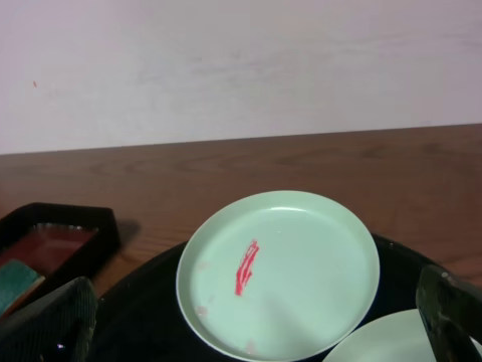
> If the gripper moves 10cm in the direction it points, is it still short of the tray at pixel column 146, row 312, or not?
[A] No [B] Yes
B
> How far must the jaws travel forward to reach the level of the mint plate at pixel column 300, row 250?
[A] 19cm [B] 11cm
A
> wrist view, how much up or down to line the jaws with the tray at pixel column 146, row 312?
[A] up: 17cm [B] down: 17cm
B
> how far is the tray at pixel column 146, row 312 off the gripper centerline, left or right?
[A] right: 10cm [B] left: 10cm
B
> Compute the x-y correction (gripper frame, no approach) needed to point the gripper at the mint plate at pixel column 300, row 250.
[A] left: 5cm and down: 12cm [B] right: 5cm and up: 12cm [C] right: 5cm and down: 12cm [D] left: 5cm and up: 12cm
C
